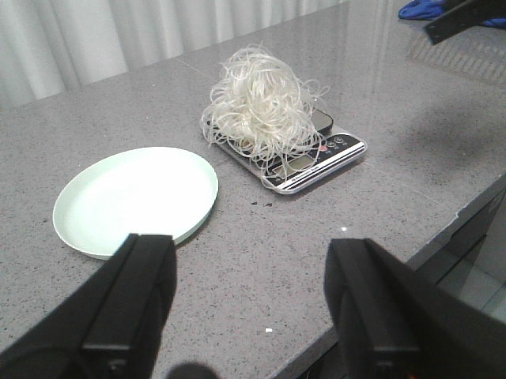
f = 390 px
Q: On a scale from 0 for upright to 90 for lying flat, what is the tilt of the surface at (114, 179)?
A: about 84 deg
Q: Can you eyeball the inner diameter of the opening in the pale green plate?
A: about 0.171 meters
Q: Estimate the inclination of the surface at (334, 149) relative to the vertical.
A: about 88 deg
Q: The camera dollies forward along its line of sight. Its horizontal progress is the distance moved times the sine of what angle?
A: about 50 deg
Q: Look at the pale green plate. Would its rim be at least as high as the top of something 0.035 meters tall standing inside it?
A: no
